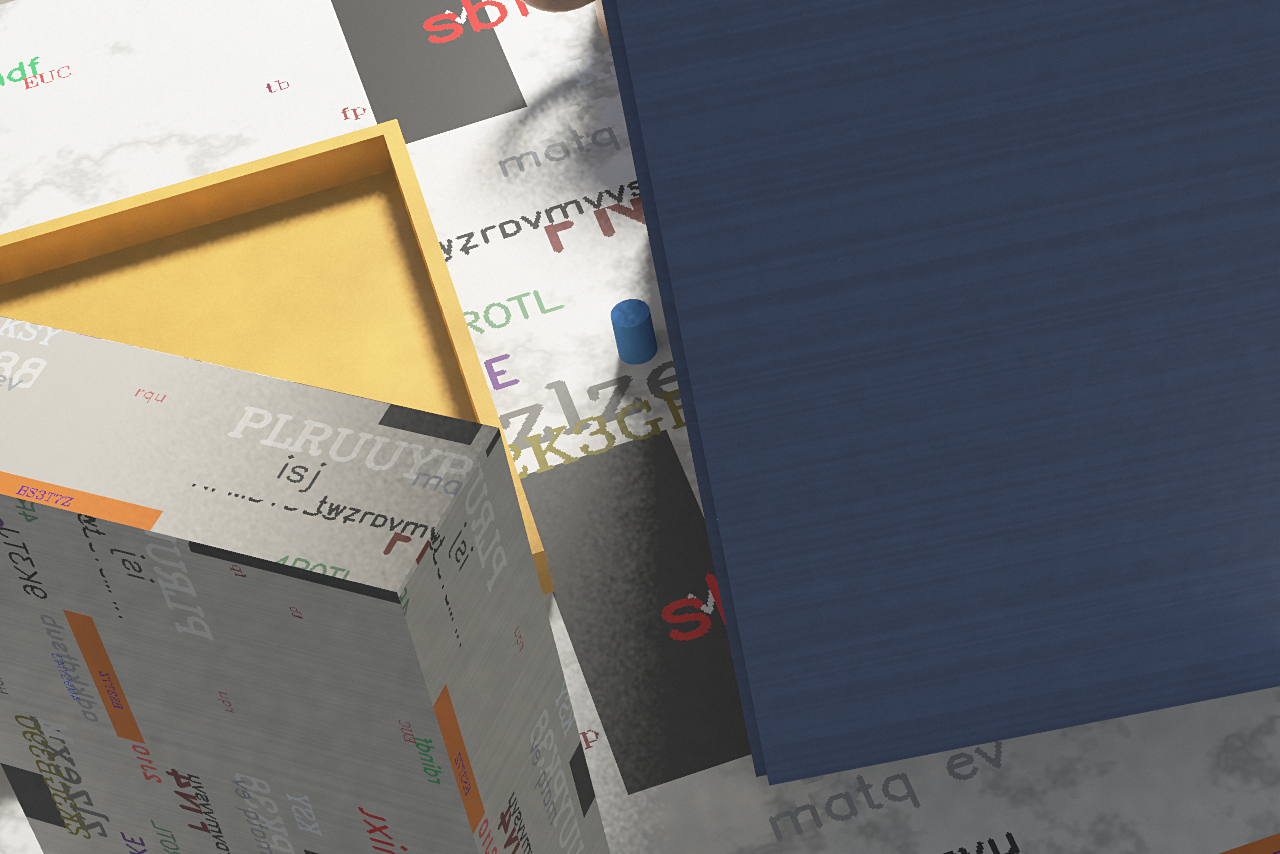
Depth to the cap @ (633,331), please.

about 44.2 inches

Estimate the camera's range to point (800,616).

about 37.3 inches

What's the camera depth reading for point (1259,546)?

about 37.4 inches

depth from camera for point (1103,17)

about 31.4 inches

